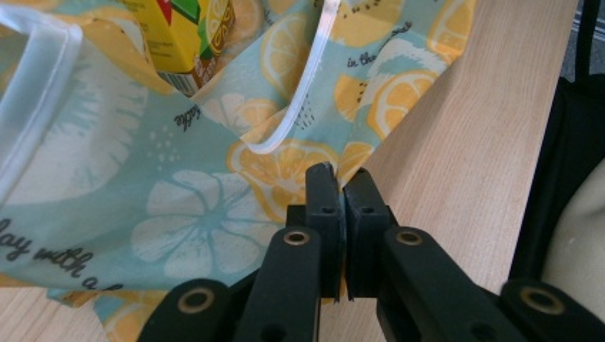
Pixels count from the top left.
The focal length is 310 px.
(1) From the camera, how far is the table @ column 458, row 143 (mm)? No need to be exact. Tell me briefly.
Solution: 174 millimetres, roughly.
(2) Please tell me the depth of point column 140, row 305 as seen from the camera. Give it in mm. No need to be exact. Tell me briefly.
Solution: The camera is 104 millimetres from point column 140, row 305.
(3) What's the distance from my viewpoint to point column 219, row 96 (mm)? No need to be exact. Tell me briefly.
Solution: 162 millimetres, roughly.
(4) In the actual world, the table @ column 458, row 143 is how far from point column 443, row 141 (mm)? No need to be exact. Tell me briefly.
Solution: It comes to 9 millimetres.
(5) Is point column 443, row 141 out past 90 millimetres from the camera? (Y/N)
Solution: Y
